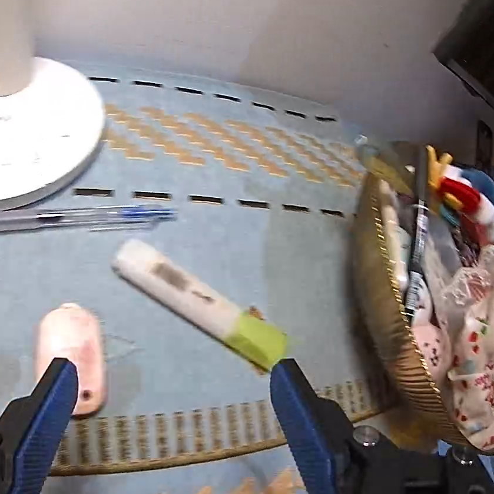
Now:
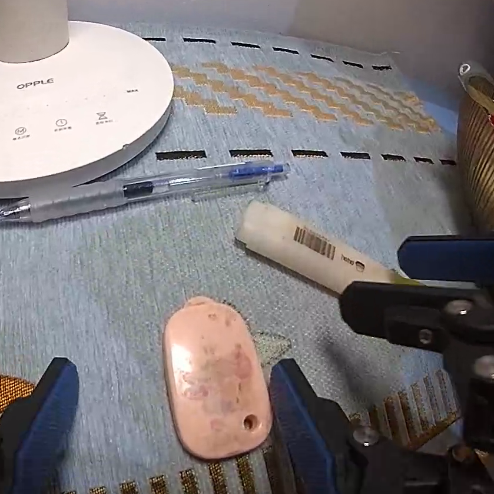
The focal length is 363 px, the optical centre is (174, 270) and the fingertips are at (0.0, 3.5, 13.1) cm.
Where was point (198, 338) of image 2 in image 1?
[60, 331]
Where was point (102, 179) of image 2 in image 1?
[28, 207]
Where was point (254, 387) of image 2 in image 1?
[94, 371]
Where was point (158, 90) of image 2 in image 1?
[84, 139]
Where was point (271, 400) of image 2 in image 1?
[107, 383]
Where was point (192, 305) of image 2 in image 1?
[62, 308]
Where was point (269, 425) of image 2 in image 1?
[101, 400]
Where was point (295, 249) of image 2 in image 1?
[154, 280]
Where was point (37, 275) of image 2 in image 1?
out of view
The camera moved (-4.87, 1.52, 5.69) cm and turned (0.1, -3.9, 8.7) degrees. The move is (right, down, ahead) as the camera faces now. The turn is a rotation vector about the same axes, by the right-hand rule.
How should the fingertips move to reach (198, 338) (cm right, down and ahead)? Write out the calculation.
Same point in image 1: (60, 331)
Lens distortion: small
Corrected for the turn = (60, 331) rotated by (-0.1, 3.9, -8.7) degrees = (97, 345)
Disparity in x = 97 - 198 = -101 px
Pixels from centre = 97 - 174 = -77 px
Depth = (focal length * move right - pixels from centre * move ahead) / disparity = (363 * (-4.87) - (-77) * 5.69) / (-101) = (-1767.81 - (-438.13)) / (-101) = -1329.68 / (-101) = 13.2 cm
Right of the camera = (x - centre x) * depth / focal length = (198 - 174) * 13.2 / 363 = 0.9 cm
Down from the camera = (y - centre y) * depth / focal length = (338 - 270) * 13.2 / 363 = 2.5 cm
Offset = (right, down, depth) - fingertips = (0.9, 2.5, 13.2) - (0.0, 3.5, 13.1) = (0.9, -1.0, 0.1) cm
If I closed now, would that point be between the fingertips? yes
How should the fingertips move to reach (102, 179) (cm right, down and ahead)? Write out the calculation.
Same point in image 1: (28, 207)
Lens distortion: too large to triangulate
Depth ≈ 16.2 cm
Right of the camera ≈ -3.3 cm
Down from the camera ≈ -4.2 cm
Offset = (right, down, depth) - fingertips = (-3.3, -4.2, 16.2) - (0.0, 3.5, 13.1) = (-3.3, -7.7, 3.1) cm
If I closed now, would that point be between the fingertips? no
